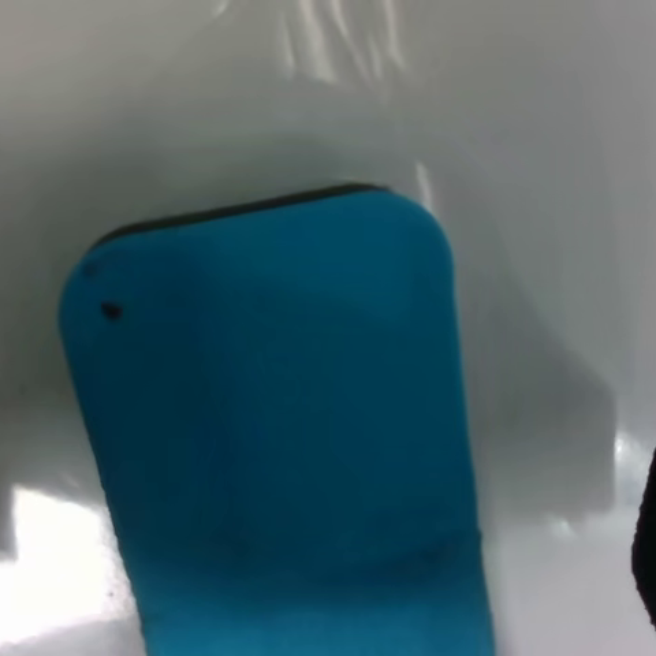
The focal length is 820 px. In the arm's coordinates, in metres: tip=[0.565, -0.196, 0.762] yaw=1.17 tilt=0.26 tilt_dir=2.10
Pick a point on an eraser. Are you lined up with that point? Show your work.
Eraser: at (278, 409)
Spot straight below the gripper: (305, 544)
Gap right in the image ≈ -0.005 m
Gap up in the image ≈ 0.023 m
Image right, in the arm's axes = (cos(yaw), sin(yaw)) = (cos(1.17), sin(1.17)) = (0.390, 0.921)
Image up, in the arm's axes = (-sin(yaw), cos(yaw)) = (-0.921, 0.390)
Move = gap right · image right + gap up · image up = -0.005 · (0.390, 0.921) + 0.023 · (-0.921, 0.390) = (-0.023, 0.004) m
Target = tip + move = (0.565, -0.196) + (-0.023, 0.004) = (0.542, -0.192) m
Distance to move = √((-0.023)² + 0.004²) = 0.023 m
Lined up (within 0.02 m)? 0.023 ≥ 0.02, so no
